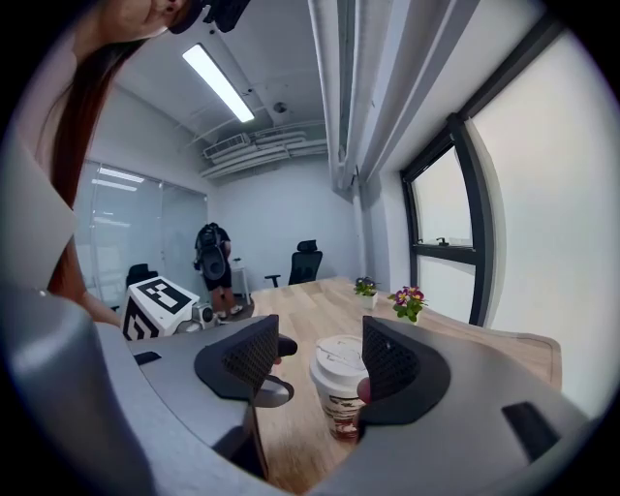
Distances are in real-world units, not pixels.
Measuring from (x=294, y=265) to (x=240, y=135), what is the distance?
2489 mm

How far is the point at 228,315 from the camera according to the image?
86.28 inches

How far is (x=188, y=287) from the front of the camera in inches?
91.14

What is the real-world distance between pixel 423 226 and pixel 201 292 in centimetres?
402.3

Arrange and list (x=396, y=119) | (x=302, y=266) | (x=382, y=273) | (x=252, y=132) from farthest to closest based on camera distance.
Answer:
(x=252, y=132) → (x=302, y=266) → (x=382, y=273) → (x=396, y=119)

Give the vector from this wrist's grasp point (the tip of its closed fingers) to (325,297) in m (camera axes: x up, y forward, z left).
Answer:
(-0.254, 0.743, -0.059)

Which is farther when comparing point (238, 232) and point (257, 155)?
point (238, 232)

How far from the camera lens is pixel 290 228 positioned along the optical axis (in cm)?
283.2

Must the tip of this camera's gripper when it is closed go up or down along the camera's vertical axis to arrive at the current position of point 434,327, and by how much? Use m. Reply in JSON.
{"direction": "down", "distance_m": 0.228}

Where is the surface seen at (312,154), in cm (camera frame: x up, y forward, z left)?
(190.6, 272.7, 8.3)

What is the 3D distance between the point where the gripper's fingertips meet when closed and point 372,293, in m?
0.596

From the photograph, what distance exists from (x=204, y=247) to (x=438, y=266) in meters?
2.838

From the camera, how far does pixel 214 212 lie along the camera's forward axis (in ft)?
9.897

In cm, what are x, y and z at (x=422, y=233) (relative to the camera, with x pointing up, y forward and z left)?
(13.6, 134.4, -112.1)

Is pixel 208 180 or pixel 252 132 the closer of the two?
pixel 252 132

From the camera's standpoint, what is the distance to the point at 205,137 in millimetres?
2187

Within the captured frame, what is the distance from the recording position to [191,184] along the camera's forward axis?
7.802 ft

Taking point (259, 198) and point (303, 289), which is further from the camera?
point (259, 198)

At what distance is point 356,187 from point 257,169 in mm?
2204

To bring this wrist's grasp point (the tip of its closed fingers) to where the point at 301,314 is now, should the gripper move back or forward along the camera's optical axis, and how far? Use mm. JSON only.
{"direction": "forward", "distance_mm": 556}

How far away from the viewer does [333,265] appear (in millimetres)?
2759

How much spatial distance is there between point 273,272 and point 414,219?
2579 mm

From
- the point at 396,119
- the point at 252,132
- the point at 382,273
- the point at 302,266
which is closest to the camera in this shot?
the point at 396,119

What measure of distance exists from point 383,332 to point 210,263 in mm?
2388

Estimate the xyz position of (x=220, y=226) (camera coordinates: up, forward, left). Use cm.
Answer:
(47.8, 302.1, 222.4)

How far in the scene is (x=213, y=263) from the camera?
187.2 centimetres

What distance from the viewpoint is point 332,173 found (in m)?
1.973
